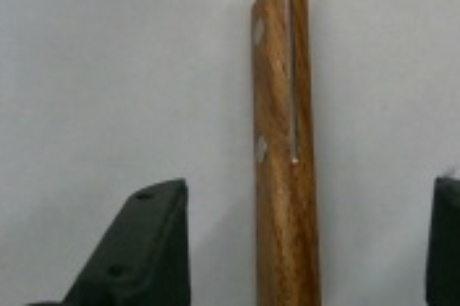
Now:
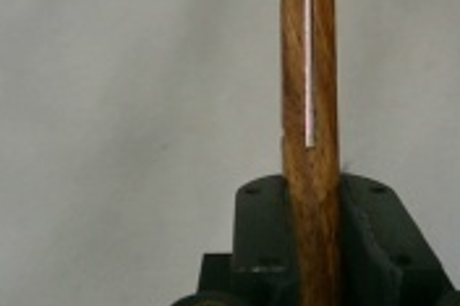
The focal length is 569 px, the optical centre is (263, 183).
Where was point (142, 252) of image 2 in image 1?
out of view
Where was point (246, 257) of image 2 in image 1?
on the gripper
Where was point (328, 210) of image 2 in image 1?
on the gripper
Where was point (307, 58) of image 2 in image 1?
moved
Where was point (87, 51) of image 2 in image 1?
out of view
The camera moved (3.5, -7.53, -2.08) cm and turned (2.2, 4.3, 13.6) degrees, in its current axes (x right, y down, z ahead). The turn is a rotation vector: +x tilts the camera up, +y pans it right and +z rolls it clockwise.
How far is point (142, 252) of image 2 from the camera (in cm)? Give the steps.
Same point in image 1: out of view, so can't triangulate
Estimated depth ≈ 16.3 cm
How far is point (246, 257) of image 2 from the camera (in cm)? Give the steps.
Same point in image 1: it moves with the camera, so can't triangulate
Estimated depth ≈ 7.6 cm
